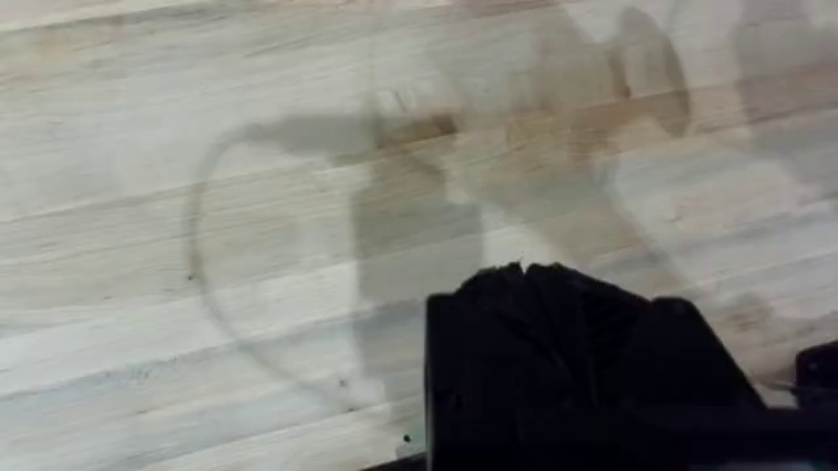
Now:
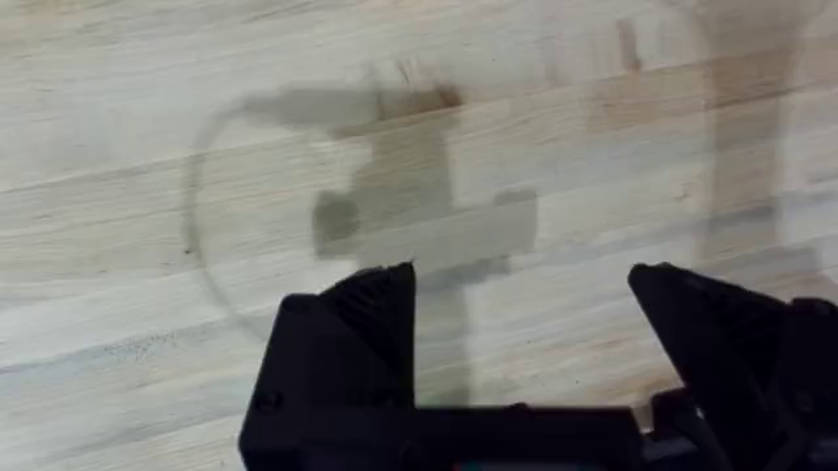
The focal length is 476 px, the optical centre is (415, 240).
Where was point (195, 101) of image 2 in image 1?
[200, 131]
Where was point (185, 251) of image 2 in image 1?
[188, 277]
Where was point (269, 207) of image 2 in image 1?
[270, 233]
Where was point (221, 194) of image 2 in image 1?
[224, 221]
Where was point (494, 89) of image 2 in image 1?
[489, 117]
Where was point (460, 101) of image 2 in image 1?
[456, 129]
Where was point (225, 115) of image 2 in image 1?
[229, 145]
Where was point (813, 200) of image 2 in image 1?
[804, 221]
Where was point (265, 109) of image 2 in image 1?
[267, 138]
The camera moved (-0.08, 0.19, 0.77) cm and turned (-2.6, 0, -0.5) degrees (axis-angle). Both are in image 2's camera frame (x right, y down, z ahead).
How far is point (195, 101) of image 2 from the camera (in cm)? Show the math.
Match in image 1: (200, 131)
Lens distortion: small
Without the rotation = (200, 131) rotated by (2.6, 0, 0.5) degrees = (199, 106)
Parallax in y = 106 − 101 = 5 px, too small to triangulate
Depth ≈ 37.8 cm
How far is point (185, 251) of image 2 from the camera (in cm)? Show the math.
Match in image 1: (188, 277)
Lens distortion: small
Without the rotation = (188, 277) rotated by (2.6, 0, 0.5) degrees = (188, 253)
Parallax in x = 188 − 185 = 3 px, too small to triangulate
Depth ≈ 39.8 cm
